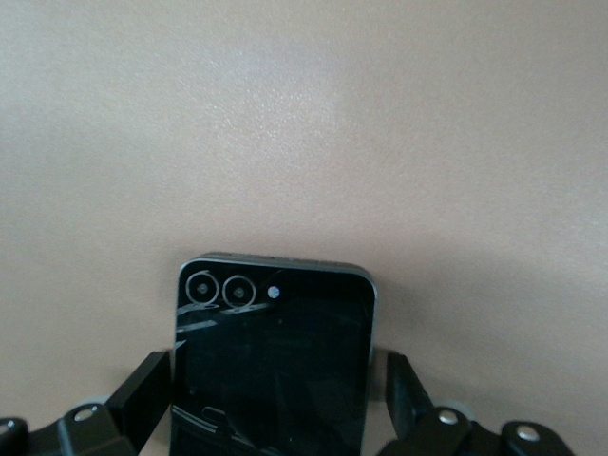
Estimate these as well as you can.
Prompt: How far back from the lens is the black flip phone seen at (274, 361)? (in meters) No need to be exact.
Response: Looks like 0.13 m.

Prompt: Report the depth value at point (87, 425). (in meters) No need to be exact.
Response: Close to 0.10 m.

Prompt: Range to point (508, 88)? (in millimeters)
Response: I'd estimate 137 mm.

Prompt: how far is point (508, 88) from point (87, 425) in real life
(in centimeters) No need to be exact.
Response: Straight line: 18 cm.

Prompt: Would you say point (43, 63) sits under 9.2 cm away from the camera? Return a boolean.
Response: false

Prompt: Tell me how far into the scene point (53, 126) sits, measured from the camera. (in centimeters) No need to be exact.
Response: About 15 cm.

